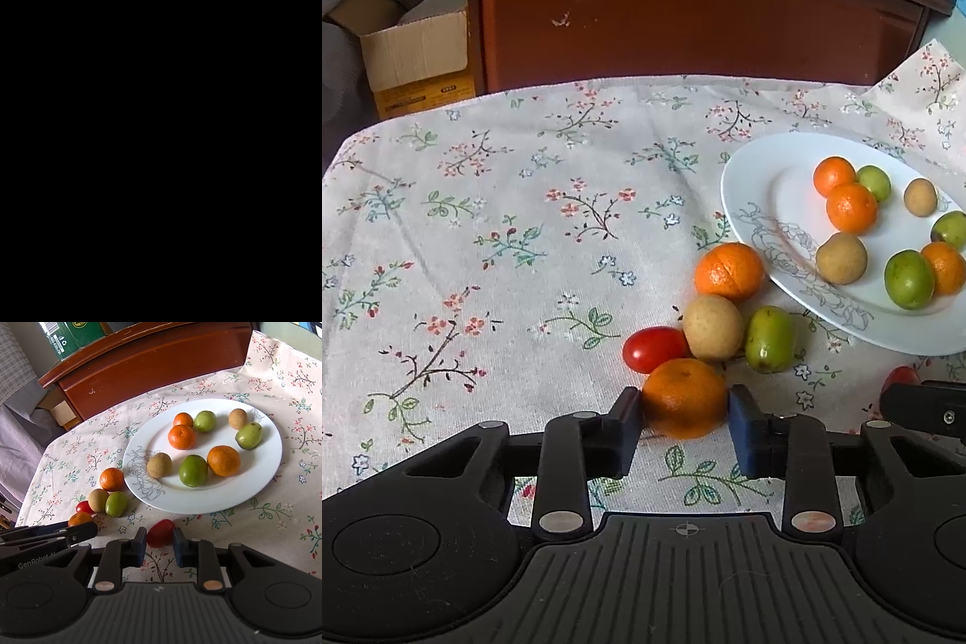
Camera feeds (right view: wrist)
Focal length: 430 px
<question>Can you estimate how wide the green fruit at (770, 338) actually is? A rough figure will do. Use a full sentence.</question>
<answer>The real-world width of the green fruit at (770, 338) is close to 23 millimetres.</answer>
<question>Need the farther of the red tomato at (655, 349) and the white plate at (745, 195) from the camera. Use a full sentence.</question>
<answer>Of the pair the red tomato at (655, 349) and the white plate at (745, 195), the one farther out is the white plate.</answer>
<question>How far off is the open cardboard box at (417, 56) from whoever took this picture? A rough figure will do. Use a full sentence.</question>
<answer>The depth of the open cardboard box at (417, 56) is 343 millimetres.</answer>
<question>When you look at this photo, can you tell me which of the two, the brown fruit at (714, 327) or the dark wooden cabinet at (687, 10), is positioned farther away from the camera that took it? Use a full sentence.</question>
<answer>Out of the brown fruit at (714, 327) and the dark wooden cabinet at (687, 10), the one further from the camera is the dark wooden cabinet.</answer>
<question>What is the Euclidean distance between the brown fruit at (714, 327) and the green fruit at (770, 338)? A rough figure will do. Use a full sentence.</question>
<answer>The 3D distance between the brown fruit at (714, 327) and the green fruit at (770, 338) comes to 25 millimetres.</answer>
